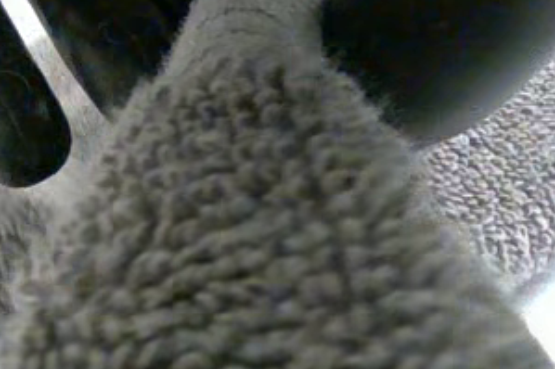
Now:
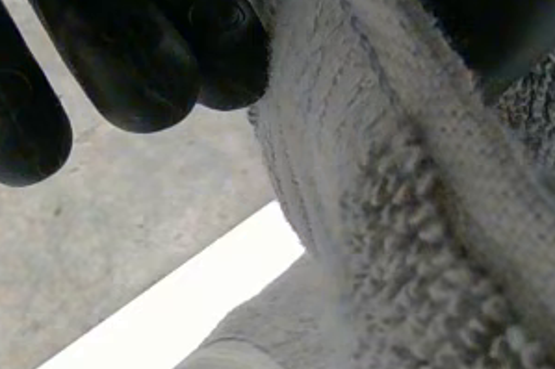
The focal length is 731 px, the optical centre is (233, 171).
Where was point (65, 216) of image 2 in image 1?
out of view
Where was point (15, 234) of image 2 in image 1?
out of view
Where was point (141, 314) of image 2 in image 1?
out of view
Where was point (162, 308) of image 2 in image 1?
out of view
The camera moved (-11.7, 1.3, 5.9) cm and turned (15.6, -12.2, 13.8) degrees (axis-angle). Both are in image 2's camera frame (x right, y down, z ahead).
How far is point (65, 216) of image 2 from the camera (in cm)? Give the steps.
In image 1: out of view, so can't triangulate
Depth ≈ 61.5 cm
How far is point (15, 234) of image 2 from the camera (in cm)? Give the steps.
In image 1: out of view, so can't triangulate
Depth ≈ 60.0 cm
